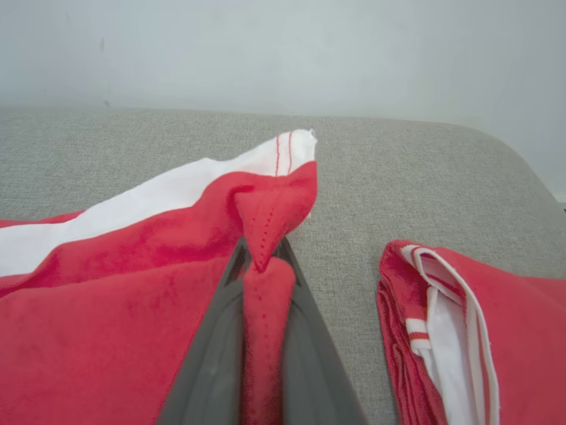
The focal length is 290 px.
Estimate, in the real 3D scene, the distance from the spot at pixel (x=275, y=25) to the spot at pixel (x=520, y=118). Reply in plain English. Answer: Around 0.438 m, point to point.
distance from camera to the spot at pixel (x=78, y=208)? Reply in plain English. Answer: Somewhere near 0.200 m.
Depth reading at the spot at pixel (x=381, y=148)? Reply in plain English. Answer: 0.282 m, roughly.
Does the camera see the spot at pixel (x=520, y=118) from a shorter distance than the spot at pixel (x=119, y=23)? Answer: Nope
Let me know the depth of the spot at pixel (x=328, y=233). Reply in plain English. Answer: 0.203 m, roughly.
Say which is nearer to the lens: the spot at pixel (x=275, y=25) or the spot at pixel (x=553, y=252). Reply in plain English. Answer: Should be the spot at pixel (x=553, y=252).
